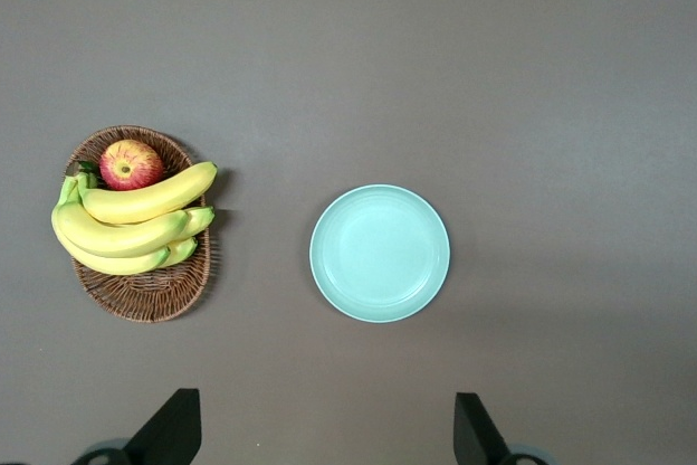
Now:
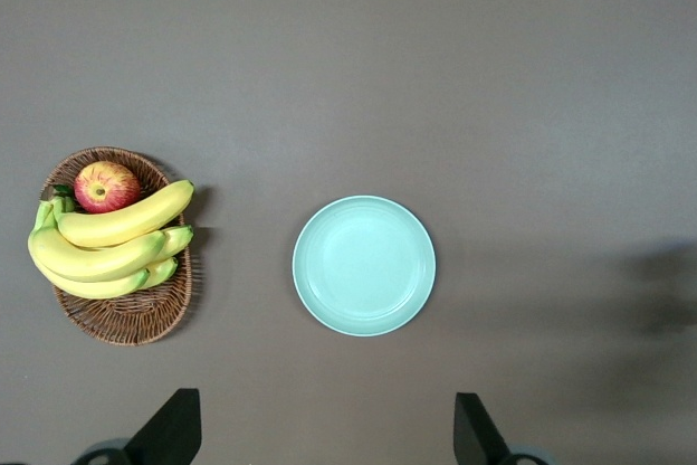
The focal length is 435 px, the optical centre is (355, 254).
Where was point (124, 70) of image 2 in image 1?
[151, 51]
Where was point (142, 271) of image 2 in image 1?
[163, 249]
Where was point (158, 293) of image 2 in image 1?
[175, 272]
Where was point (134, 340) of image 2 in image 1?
[151, 317]
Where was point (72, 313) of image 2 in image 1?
[90, 288]
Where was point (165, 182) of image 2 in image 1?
[189, 163]
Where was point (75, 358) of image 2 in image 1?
[90, 333]
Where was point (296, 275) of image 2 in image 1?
[313, 260]
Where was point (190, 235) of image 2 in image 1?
[211, 216]
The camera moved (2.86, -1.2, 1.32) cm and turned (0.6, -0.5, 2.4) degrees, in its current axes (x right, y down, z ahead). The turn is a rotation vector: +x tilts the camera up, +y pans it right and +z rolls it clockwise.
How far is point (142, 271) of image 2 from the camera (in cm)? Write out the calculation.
Match in image 1: (163, 249)
Lens distortion: small
Without the rotation = (163, 249) rotated by (-0.6, 0.5, -2.4) degrees = (168, 261)
Parallax in x = 168 − 142 = 26 px
Pixels from centre = 168 − 355 = -187 px
Depth = (focal length × move right − pixels from centre × move ahead) / parallax = (435 × 2.86 − (-187) × 1.32) / 26 = (1244.1 − (-246.84)) / 26 = 1490.94 / 26 = 57.3 cm
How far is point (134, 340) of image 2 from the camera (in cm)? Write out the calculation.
Match in image 1: (151, 317)
Lens distortion: small
Without the rotation = (151, 317) rotated by (-0.6, 0.5, -2.4) degrees = (158, 330)
Parallax in x = 158 − 134 = 24 px
Pixels from centre = 158 − 355 = -197 px
Depth = (focal length × move right − pixels from centre × move ahead) / parallax = (435 × 2.86 − (-197) × 1.32) / 24 = (1244.1 − (-260.04)) / 24 = 1504.14 / 24 = 62.7 cm
